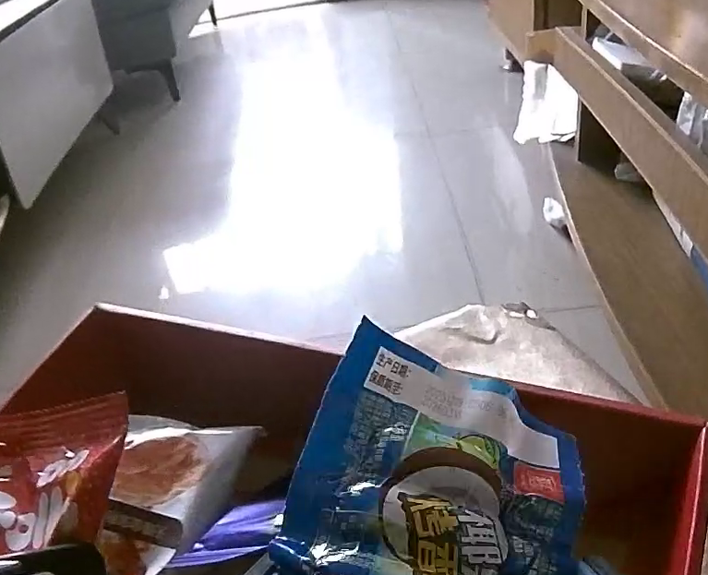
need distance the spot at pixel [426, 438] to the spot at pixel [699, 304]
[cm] 55.4 cm
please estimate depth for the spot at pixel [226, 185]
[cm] 120.5 cm
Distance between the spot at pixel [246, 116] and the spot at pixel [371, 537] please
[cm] 145.2 cm
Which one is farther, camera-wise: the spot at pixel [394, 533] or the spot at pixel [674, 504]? The spot at pixel [674, 504]
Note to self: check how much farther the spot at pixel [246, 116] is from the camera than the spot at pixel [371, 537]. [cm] 136.5 cm
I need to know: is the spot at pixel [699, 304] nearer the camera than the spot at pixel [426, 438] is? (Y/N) N
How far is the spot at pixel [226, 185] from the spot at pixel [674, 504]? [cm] 108.0 cm
